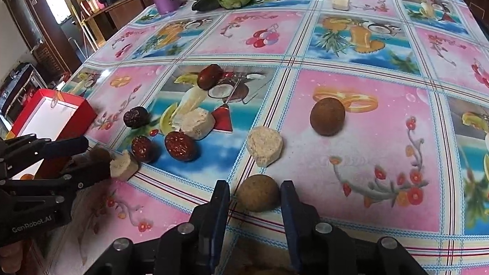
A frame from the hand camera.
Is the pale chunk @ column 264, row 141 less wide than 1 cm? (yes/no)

No.

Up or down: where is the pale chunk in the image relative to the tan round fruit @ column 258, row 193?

Up.

